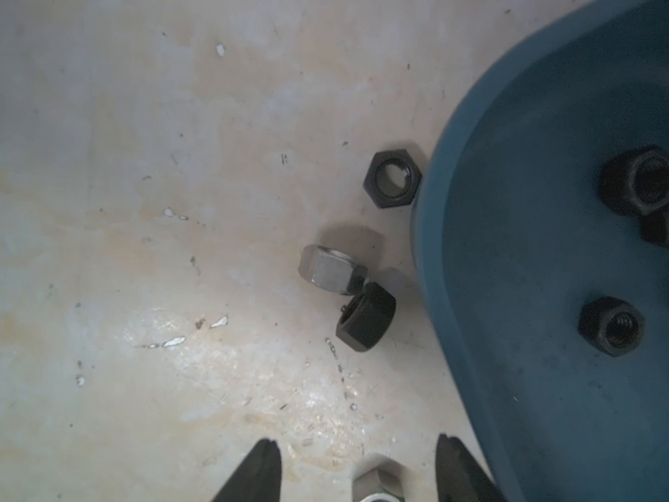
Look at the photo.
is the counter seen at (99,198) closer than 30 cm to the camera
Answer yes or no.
yes
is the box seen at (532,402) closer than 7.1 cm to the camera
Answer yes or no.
no
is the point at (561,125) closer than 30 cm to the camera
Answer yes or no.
yes
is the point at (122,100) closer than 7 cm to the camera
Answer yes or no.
no
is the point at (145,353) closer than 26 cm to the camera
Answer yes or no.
yes
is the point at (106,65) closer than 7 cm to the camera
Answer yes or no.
no
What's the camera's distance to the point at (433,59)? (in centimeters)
The point at (433,59) sits about 13.7 cm away.
